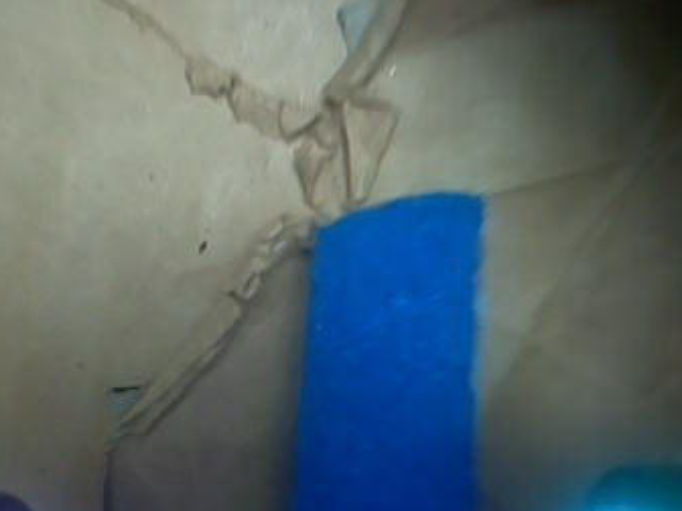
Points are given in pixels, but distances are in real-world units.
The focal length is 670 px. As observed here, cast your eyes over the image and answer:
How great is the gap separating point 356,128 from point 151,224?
0.143 feet

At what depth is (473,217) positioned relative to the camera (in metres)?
0.126

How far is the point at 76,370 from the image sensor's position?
12.6 centimetres

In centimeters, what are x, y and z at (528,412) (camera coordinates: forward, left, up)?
(13.3, -3.7, -3.1)

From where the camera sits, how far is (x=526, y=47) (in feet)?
0.449

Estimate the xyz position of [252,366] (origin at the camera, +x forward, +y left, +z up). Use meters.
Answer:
(0.131, 0.017, -0.022)

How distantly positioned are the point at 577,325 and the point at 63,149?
0.345ft

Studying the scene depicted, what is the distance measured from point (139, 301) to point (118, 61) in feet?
0.150

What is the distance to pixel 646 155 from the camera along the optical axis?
0.139m

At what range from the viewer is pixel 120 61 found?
12.5cm

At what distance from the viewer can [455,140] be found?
0.135 metres

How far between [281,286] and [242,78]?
41 mm

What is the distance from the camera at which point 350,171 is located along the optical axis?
13.1 cm

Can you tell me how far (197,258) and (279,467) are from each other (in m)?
0.045

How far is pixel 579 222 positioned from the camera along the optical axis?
0.137 meters

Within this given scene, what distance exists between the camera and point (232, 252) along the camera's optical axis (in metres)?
0.130

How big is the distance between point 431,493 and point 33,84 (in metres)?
0.107

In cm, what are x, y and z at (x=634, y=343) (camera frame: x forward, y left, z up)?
(13.5, -5.8, -1.7)
